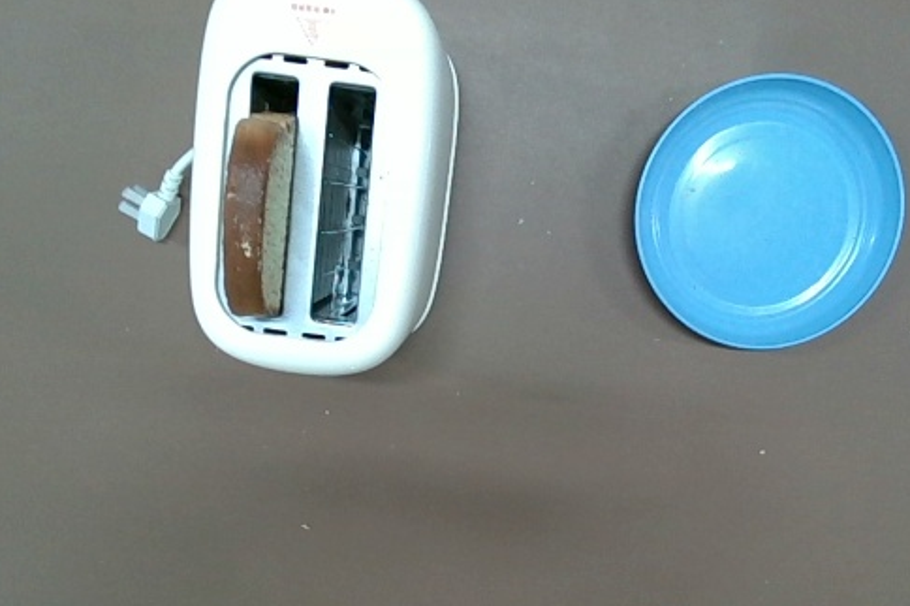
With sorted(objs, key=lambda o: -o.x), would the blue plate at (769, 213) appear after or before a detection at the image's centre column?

Before.

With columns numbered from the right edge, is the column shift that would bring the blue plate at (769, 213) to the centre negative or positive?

Positive.

